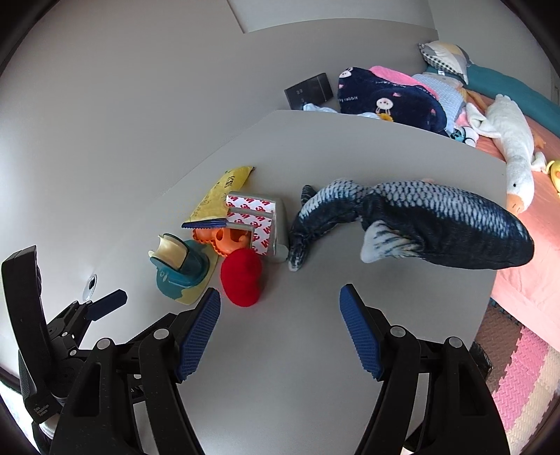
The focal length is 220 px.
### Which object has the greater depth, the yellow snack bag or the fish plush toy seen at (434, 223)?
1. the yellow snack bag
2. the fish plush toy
1

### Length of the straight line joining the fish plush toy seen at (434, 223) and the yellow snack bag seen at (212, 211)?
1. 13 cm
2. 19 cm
2

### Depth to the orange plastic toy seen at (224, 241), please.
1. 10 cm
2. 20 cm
2

